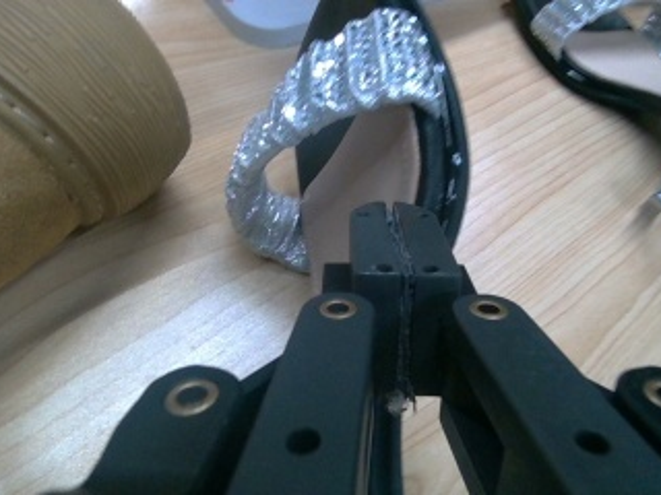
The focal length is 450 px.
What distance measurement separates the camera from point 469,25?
29.4cm

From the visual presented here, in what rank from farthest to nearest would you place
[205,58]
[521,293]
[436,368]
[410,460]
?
[205,58] → [521,293] → [410,460] → [436,368]

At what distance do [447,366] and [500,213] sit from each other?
0.16m

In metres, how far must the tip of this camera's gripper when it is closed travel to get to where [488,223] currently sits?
0.13

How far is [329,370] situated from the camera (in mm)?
63

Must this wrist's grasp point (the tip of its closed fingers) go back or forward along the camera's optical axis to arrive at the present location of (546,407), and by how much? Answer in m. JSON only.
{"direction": "back", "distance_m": 0.053}

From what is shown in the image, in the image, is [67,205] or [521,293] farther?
[521,293]

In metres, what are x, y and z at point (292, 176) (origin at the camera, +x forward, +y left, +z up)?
(0.211, 0.017, 0.033)

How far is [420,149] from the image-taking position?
113 mm

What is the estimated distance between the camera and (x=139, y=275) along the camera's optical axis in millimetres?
177

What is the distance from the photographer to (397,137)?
123 millimetres

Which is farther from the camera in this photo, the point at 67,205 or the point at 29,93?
the point at 67,205

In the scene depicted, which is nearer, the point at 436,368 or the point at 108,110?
the point at 436,368

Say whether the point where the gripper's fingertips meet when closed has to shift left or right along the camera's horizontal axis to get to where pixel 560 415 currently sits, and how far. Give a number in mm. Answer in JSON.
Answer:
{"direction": "right", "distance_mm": 16}

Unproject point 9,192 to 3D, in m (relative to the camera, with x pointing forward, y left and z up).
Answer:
(0.121, 0.083, 0.014)

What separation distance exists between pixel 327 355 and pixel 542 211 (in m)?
0.20

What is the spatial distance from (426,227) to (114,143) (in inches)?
3.67

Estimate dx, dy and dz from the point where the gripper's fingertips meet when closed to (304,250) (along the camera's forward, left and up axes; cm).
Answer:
(7.4, 2.2, -0.6)

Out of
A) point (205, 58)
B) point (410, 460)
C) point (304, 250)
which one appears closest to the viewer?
point (410, 460)

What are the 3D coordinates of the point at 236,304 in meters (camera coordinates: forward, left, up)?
(0.177, 0.036, -0.022)

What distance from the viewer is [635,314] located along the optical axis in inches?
8.16

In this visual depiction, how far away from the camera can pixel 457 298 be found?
8.0cm

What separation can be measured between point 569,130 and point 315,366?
26.1cm

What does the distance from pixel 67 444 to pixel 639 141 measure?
13.05 inches

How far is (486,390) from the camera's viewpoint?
0.06m

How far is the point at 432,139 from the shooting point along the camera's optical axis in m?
0.11

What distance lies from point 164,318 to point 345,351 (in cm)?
12.2
